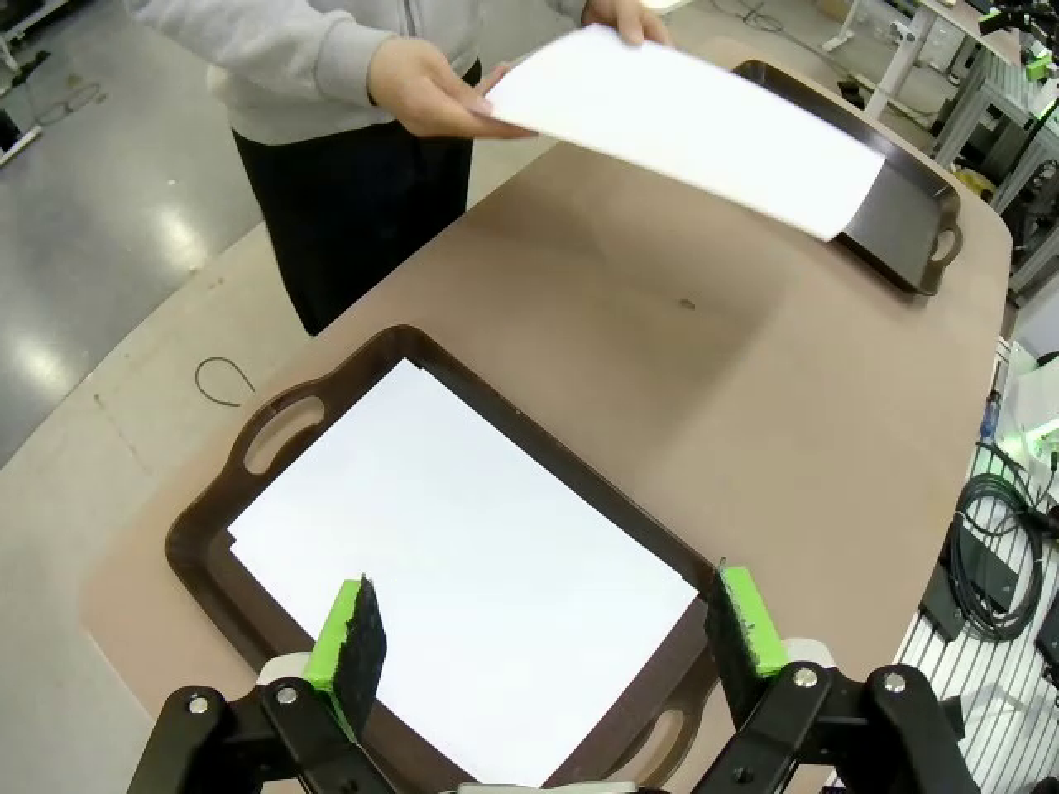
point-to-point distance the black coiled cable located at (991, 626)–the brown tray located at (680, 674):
0.51 m
